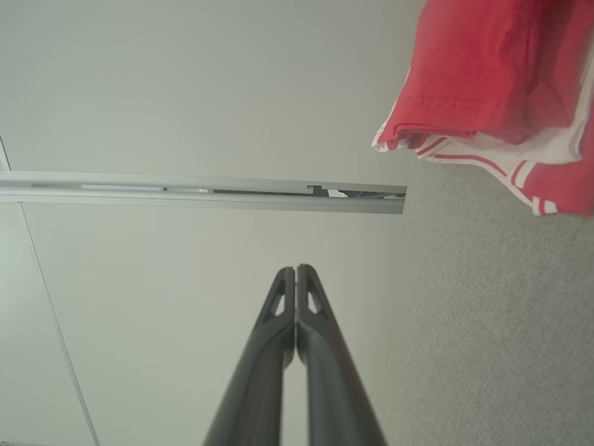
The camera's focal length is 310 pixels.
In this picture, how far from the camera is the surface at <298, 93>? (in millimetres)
Along the camera's viewing axis, the surface at <298, 93> is 692 millimetres out.
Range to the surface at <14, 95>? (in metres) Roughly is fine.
The surface at <14, 95> sits 0.70 metres from the camera.
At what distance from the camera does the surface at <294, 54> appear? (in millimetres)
The z-distance from the camera to the surface at <294, 54> is 672 millimetres.
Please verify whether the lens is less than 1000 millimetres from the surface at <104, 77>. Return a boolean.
True
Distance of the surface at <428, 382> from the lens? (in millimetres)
The estimated depth of the surface at <428, 382> from the camera is 290 millimetres.
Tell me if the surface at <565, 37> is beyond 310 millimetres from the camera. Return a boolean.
False
